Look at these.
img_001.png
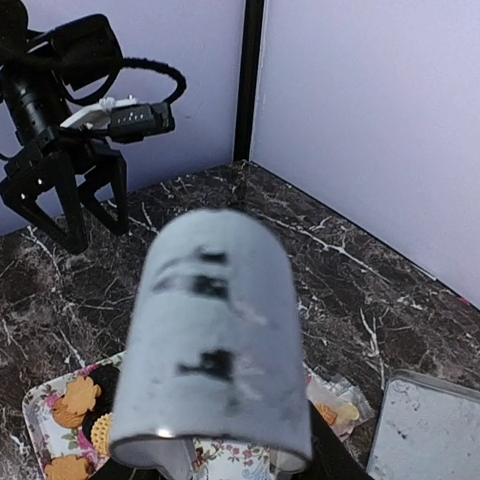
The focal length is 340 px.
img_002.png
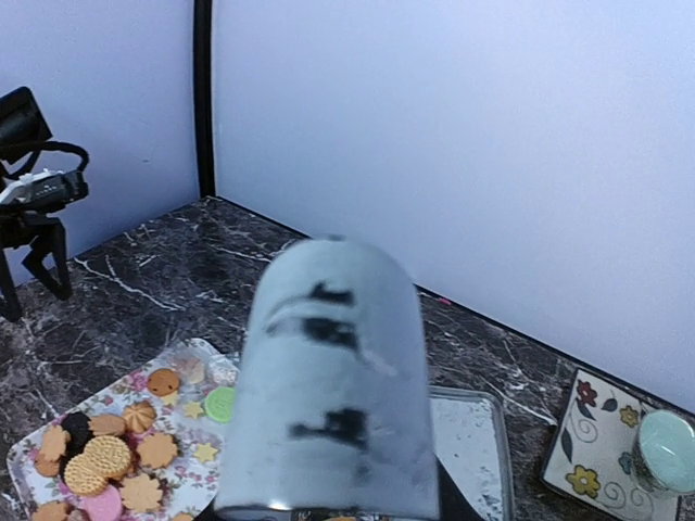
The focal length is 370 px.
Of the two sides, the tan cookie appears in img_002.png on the left.
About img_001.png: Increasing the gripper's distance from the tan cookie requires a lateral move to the right.
